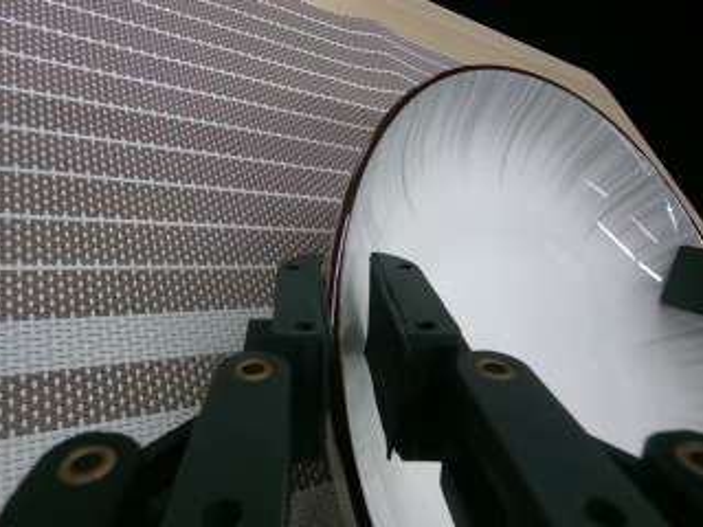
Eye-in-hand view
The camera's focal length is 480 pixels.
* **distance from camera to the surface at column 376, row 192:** 6 in
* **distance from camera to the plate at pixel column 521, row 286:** 8 in
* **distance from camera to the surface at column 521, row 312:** 7 in
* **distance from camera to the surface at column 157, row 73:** 6 in
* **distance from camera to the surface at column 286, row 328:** 3 in
